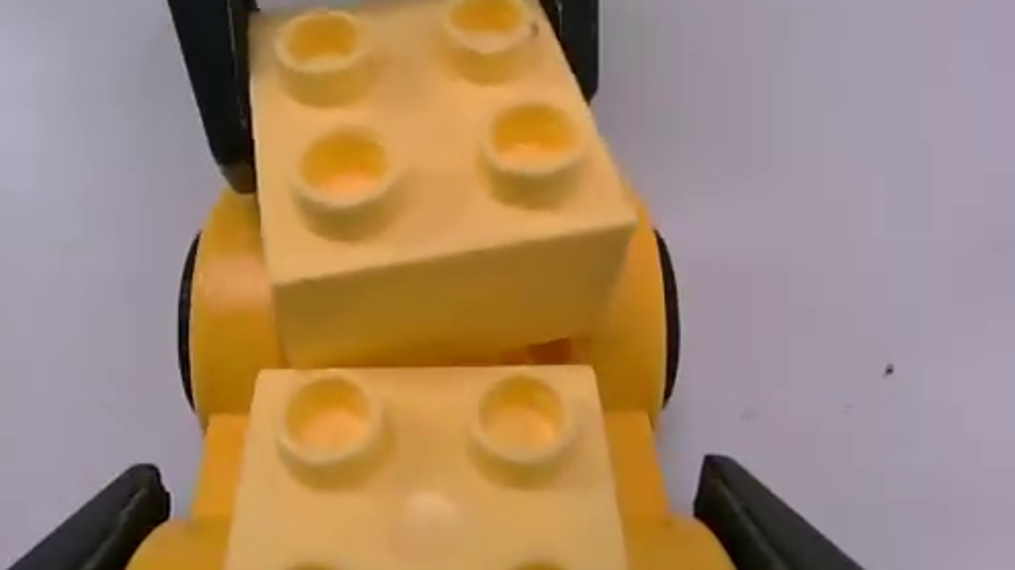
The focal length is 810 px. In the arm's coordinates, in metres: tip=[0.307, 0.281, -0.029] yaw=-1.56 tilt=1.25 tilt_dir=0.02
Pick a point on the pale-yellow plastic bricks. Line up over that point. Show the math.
Pale-yellow plastic bricks: at (431, 523)
Where the gripper would land: (435, 509)
Error right in the picture: about 0.001 m
Error up in the picture: about -0.013 m
Picture right, in the arm's axes = (cos(yaw), sin(yaw)) = (cos(-1.56), sin(-1.56)) = (0.011, -1.000)
Picture up, in the arm's axes = (-sin(yaw), cos(yaw)) = (1.000, 0.011)
Move = error right * picture right + error up * picture up = 0.001 * (0.011, -1.000) + (-0.013) * (1.000, 0.011) = (-0.013, -0.001) m
Goal = tip + move = (0.307, 0.281) + (-0.013, -0.001) = (0.294, 0.280) m
Distance to move = sqrt((-0.013)^2 + (-0.001)^2) = 0.013 m
Lined up before moving (within 0.02 m)? 0.013 < 0.02, so yes
